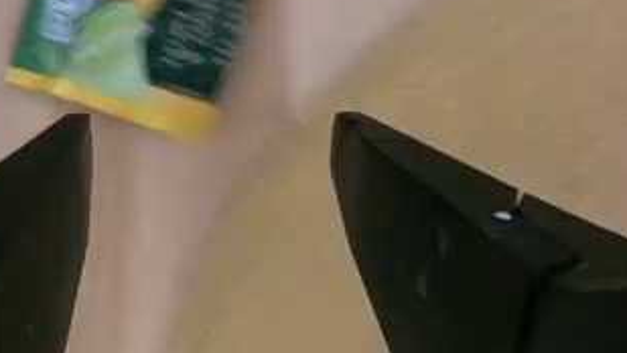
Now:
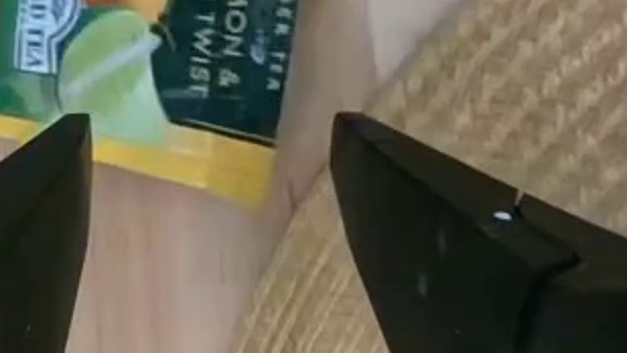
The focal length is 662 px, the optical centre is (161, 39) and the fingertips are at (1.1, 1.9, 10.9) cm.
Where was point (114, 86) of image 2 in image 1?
[112, 56]
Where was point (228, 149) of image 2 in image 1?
[186, 104]
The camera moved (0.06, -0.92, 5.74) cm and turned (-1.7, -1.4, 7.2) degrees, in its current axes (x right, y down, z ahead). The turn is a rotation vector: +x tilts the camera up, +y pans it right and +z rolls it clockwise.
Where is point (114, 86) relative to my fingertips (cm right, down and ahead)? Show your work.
In image 1: (112, 56)
Lens distortion: small
Without the rotation = (112, 56) rotated by (1.7, 1.4, -7.2) degrees = (129, 41)
Disparity in y = 41 - 86 = -45 px
Pixels from centre = 41 - 39 = 2 px
Depth = (focal length * move down - pixels from centre * move ahead) / disparity = (662 * (-0.92) - 2 * 5.74) / (-45) = (-609.04 - 11.48) / (-45) = -620.52 / (-45) = 13.8 cm
Right of the camera = (x - centre x) * depth / focal length = (114 - 161) * 13.8 / 662 = -1.0 cm
Down from the camera = (y - centre y) * depth / focal length = (86 - 39) * 13.8 / 662 = 1.0 cm
Offset = (right, down, depth) - fingertips = (-1.0, 1.0, 13.8) - (1.1, 1.9, 10.9) = (-2.1, -0.9, 2.9) cm
Between the fingers? no
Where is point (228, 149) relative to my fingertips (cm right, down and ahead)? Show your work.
In image 1: (186, 104)
Lens distortion: small
Without the rotation = (186, 104) rotated by (1.7, 1.4, -7.2) degrees = (209, 80)
Disparity in y = 80 - 149 = -69 px
Pixels from centre = 80 - 39 = 41 px
Depth = (focal length * move down - pixels from centre * move ahead) / disparity = (662 * (-0.92) - 41 * 5.74) / (-69) = (-609.04 - 235.34) / (-69) = -844.38 / (-69) = 12.2 cm
Right of the camera = (x - centre x) * depth / focal length = (228 - 161) * 12.2 / 662 = 1.2 cm
Down from the camera = (y - centre y) * depth / focal length = (149 - 39) * 12.2 / 662 = 2.0 cm
Offset = (right, down, depth) - fingertips = (1.2, 2.0, 12.2) - (1.1, 1.9, 10.9) = (0.1, 0.1, 1.3) cm
Between the fingers? maybe
